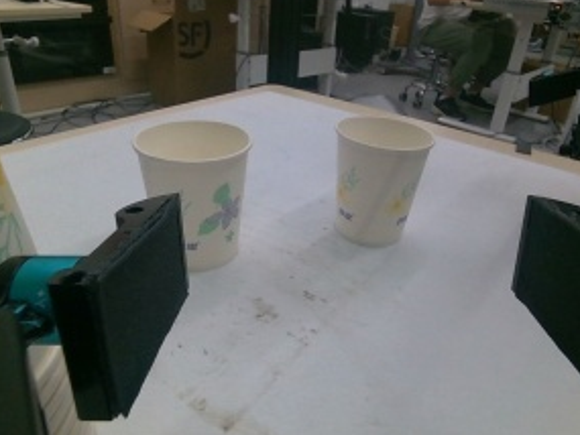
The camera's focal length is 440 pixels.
> Depth comparison between the point at x=64, y=196 and the point at x=377, y=64: which is farther?
the point at x=377, y=64
> Depth comparison between the point at x=452, y=125 and the point at x=178, y=133: which is farther?
the point at x=452, y=125
> Depth comparison between the point at x=84, y=61 and the point at x=161, y=177: which is farther?
the point at x=84, y=61
> In this image, is the point at x=184, y=92 over 1.6 metres away from the camera? Answer yes or no.
yes
